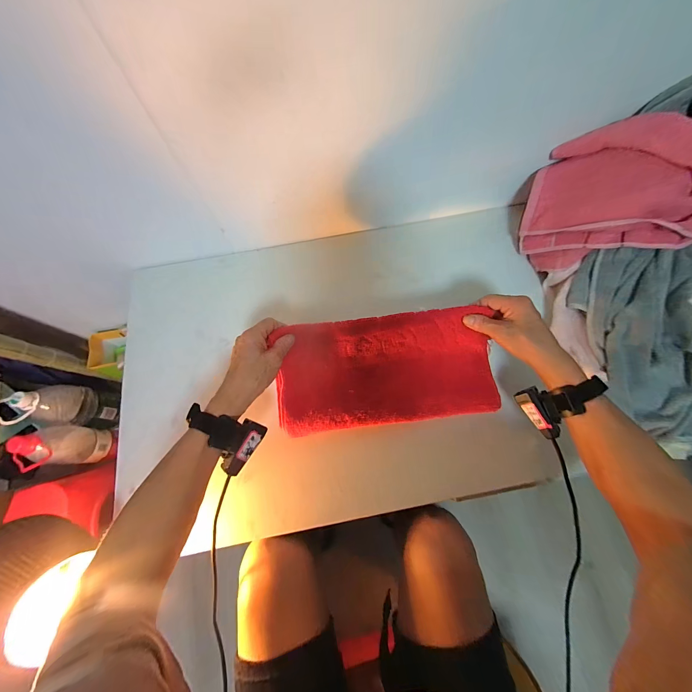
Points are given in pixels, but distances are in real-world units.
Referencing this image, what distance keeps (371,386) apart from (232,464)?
0.717ft

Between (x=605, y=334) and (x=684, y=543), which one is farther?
(x=605, y=334)

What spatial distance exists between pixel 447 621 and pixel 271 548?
0.773 feet

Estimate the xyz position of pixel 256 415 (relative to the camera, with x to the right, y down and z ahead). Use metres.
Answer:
(-0.140, 0.109, 0.463)

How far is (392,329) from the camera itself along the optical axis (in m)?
0.455

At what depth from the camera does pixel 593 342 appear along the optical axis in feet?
1.517

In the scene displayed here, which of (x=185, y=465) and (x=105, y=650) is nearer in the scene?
(x=105, y=650)

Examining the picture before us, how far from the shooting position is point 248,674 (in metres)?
0.344

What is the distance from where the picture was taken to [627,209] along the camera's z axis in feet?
1.489

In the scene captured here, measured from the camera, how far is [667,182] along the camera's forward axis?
0.414 metres

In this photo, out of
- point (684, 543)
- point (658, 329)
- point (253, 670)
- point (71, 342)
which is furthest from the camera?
point (71, 342)

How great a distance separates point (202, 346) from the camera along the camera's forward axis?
1.697ft

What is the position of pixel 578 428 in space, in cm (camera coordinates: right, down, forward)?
(28.1, 9.9, 35.5)

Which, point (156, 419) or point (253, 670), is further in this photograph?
point (156, 419)

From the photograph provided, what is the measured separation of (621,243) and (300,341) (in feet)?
1.658

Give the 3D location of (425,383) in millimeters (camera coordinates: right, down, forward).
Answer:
(120, 56, 446)

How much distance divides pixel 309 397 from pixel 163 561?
0.780 ft

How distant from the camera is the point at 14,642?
0.296 m

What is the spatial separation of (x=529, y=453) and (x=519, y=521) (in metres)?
0.428

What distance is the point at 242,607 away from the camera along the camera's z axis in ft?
1.208

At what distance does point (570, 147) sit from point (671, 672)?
0.633 meters

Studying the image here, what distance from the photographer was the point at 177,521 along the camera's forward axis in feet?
0.920

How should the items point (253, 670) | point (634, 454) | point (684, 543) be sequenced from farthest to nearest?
point (253, 670) > point (634, 454) > point (684, 543)
